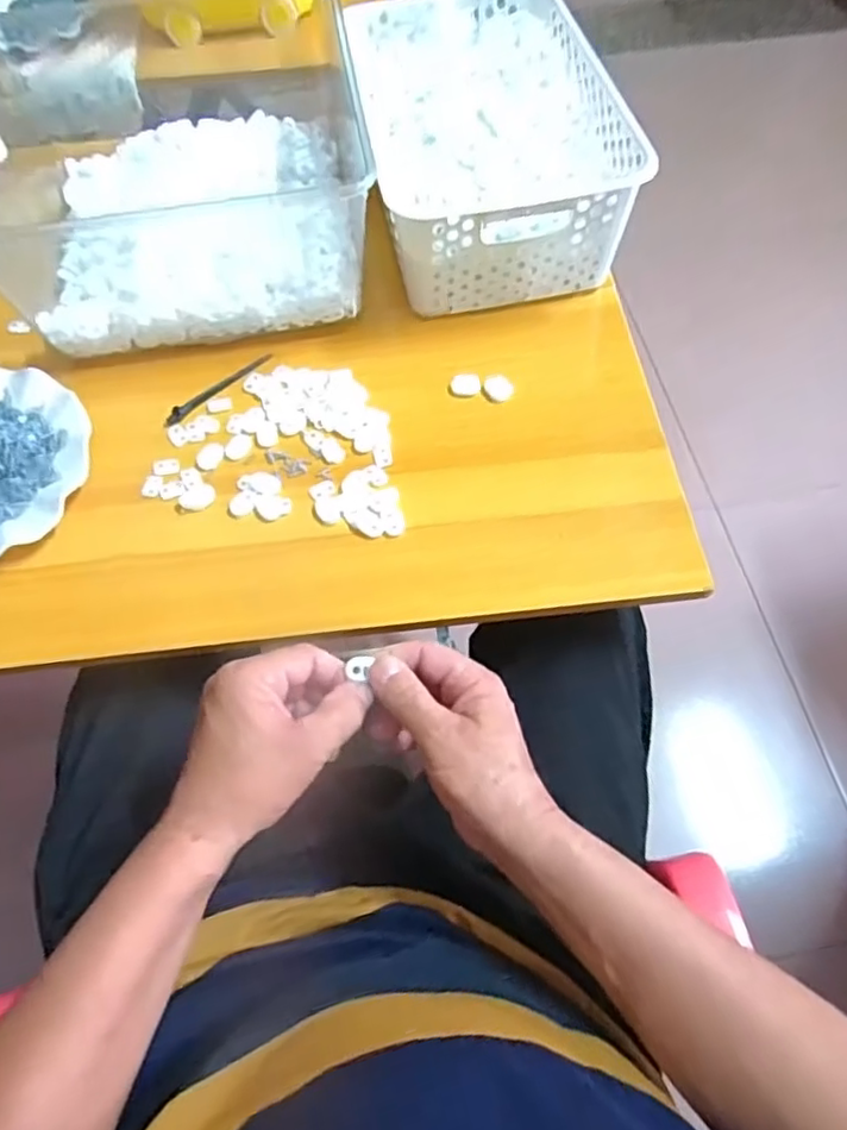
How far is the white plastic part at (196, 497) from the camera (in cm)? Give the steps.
Edge pixels: (178, 497), (215, 497)
Real size parallel to the image plane ≈ 2.7 cm
Size in the image = 215 - 178 = 37 px
Focal length ≈ 700 px
Depth = focal length * real size / size in the image = 700 * 2.7 / 37 = 51.1 cm
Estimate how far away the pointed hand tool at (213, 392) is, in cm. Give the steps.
Edge pixels: (164, 426), (267, 355)
Real size parallel to the image plane ≈ 10.4 cm
Size in the image = sqrt((267 - 164)^2 + (426 - 355)^2) = 125 px
Depth = focal length * real size / size in the image = 700 * 10.4 / 125 = 58.2 cm
